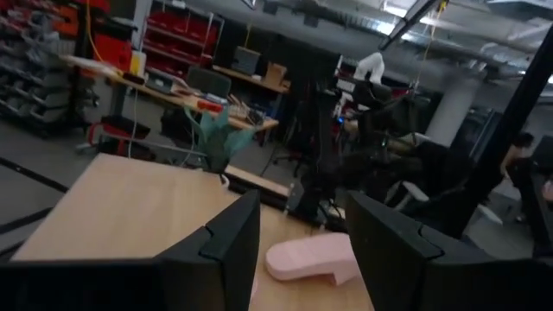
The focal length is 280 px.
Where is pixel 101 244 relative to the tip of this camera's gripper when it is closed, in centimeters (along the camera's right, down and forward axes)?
(-18.4, 6.6, 16.4)

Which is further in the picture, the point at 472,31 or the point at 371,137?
the point at 472,31

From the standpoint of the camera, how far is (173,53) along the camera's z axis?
4678mm

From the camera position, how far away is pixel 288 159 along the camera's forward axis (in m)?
4.17

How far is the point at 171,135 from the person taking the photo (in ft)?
8.99

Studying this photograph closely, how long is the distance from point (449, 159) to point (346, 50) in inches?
127.78

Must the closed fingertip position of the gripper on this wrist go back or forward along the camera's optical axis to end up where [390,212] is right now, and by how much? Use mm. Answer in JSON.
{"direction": "back", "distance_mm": 26}

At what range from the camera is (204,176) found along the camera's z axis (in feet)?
1.62

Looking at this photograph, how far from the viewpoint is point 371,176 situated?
0.60 metres

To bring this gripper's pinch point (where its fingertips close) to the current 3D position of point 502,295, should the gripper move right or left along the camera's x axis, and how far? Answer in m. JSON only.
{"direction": "right", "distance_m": 0.023}

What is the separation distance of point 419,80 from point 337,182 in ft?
15.35

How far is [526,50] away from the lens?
365.8 cm

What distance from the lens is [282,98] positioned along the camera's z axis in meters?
4.60

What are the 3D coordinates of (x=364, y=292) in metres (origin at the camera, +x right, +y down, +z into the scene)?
(0.179, 0.280, 0.579)

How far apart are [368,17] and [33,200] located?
4925 millimetres

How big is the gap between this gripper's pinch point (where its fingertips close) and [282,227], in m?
0.63

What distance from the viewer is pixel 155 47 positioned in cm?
468.4

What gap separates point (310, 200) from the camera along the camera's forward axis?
0.80 metres

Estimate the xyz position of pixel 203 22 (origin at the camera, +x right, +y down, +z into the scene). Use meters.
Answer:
(-1.240, -2.257, 4.612)

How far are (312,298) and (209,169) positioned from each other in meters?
0.34

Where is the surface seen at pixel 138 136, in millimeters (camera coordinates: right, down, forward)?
(-1290, -196, 2575)

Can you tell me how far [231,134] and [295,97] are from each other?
408.9 centimetres

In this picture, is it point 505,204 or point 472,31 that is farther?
point 505,204

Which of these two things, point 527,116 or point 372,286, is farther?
point 527,116

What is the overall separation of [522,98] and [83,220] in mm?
849

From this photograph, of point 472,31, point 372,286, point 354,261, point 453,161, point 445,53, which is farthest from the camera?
point 445,53

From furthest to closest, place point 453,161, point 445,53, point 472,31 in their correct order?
point 445,53 > point 472,31 > point 453,161
